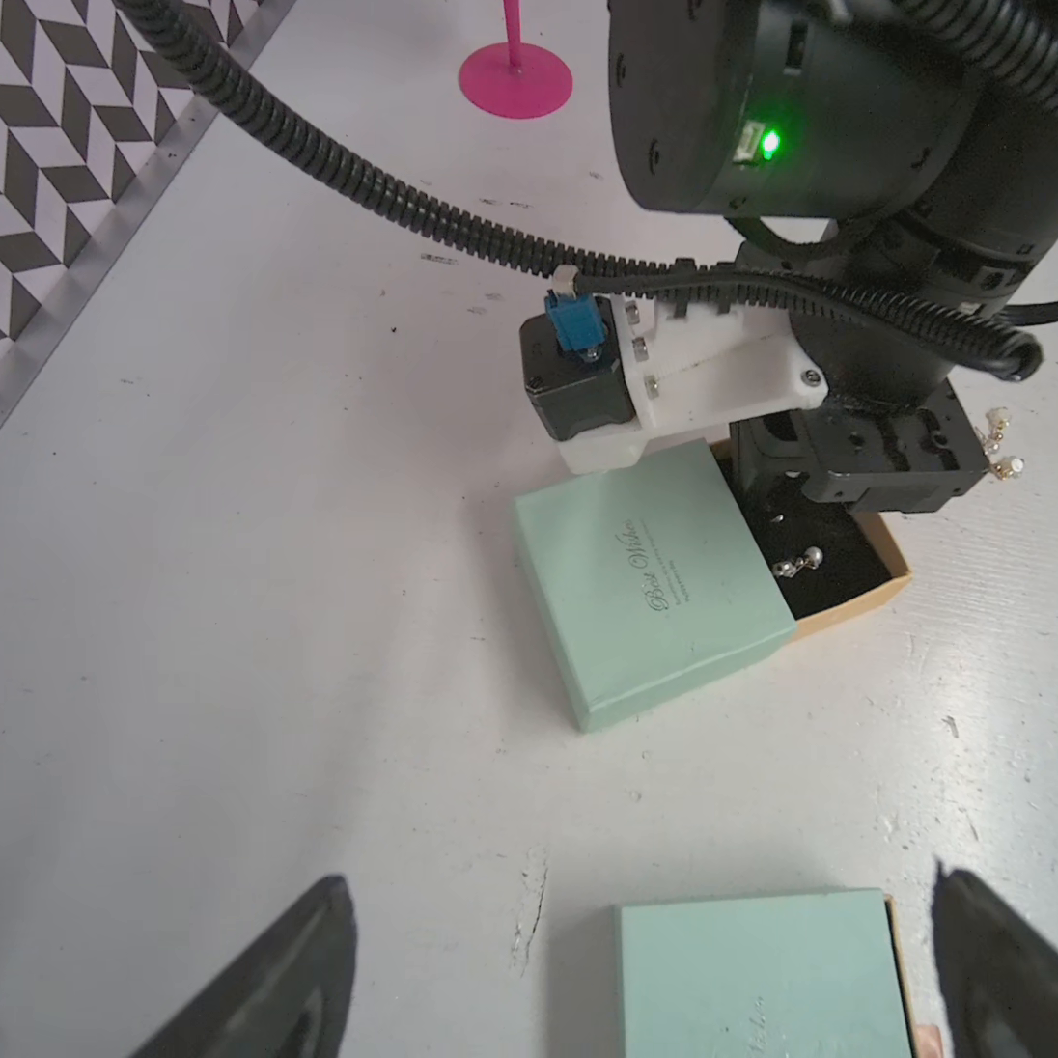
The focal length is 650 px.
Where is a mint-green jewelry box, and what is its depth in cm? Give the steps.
Position in the image: (647, 569)
Endpoints: (544, 617), (756, 543)
Size in the image = √((756 − 544)² + (617 − 543)²) = 225 px
Actual size ≈ 9.3 cm
Distance from the camera = focal length × actual size ÷ size in the image = 650 × 9.3 ÷ 225 = 26.9 cm
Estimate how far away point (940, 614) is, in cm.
30.0
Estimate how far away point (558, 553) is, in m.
0.269
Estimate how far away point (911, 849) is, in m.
0.258
